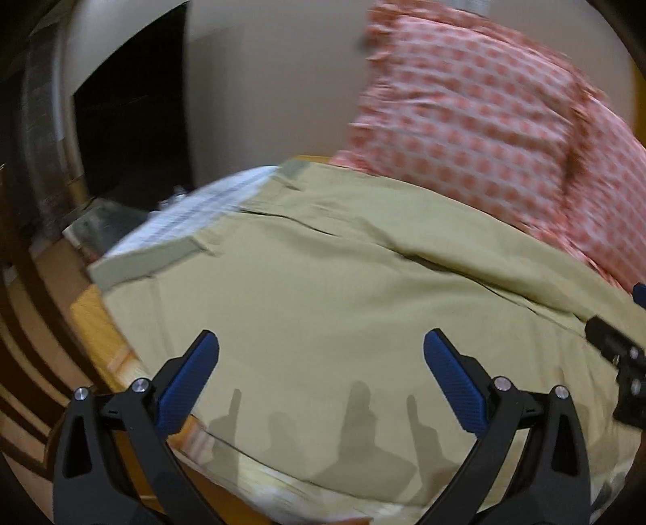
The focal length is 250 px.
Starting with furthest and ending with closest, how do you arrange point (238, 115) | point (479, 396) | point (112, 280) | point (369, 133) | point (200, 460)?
point (238, 115), point (369, 133), point (112, 280), point (200, 460), point (479, 396)

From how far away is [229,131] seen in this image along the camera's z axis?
659 mm

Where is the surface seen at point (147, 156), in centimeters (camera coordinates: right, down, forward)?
(-57.9, -35.4, 61.3)

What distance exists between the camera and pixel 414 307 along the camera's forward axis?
0.653 ft

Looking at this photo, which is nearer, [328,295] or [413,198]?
[328,295]

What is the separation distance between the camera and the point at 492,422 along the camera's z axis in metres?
0.047

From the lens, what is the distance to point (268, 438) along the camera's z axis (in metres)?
0.114

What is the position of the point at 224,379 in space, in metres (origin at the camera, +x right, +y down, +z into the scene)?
(-0.064, 0.075, 0.141)

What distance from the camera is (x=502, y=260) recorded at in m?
0.239

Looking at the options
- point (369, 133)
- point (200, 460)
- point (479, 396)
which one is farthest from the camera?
point (369, 133)

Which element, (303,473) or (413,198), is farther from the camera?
(413,198)

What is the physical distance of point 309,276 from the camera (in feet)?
0.737

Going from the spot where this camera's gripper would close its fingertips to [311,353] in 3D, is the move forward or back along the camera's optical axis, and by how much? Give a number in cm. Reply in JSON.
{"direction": "forward", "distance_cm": 3.4}

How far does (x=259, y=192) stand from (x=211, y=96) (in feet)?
1.847

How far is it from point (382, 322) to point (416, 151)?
0.330 m

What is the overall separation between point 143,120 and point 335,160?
0.640 m

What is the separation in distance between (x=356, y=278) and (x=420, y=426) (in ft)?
0.453

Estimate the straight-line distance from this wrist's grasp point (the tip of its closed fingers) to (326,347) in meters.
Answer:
0.047

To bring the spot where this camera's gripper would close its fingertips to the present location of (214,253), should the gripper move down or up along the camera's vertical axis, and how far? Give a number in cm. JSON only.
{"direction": "up", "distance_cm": 4.5}

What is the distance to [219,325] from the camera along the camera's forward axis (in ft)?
0.563

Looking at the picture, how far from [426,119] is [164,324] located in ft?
1.539

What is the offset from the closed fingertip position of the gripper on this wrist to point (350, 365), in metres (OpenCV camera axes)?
(0.019, 0.035, 0.029)

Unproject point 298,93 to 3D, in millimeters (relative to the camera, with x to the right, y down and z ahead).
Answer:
(-61, -439, 532)

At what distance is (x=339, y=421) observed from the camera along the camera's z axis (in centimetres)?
12.6

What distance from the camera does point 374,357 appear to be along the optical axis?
165 millimetres

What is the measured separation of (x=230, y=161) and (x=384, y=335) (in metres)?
0.752
